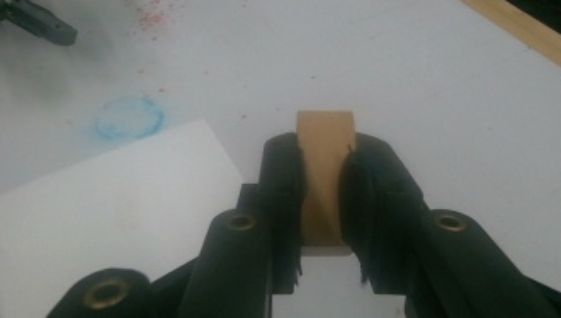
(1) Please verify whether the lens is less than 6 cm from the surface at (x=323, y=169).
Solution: no
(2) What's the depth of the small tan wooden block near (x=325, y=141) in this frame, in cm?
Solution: 10.0 cm
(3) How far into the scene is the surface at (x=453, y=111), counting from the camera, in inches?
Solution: 12.3 in
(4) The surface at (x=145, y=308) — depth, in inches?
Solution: 2.3 in
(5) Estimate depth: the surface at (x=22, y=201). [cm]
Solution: 23.4 cm
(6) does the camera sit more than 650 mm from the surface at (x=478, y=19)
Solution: no
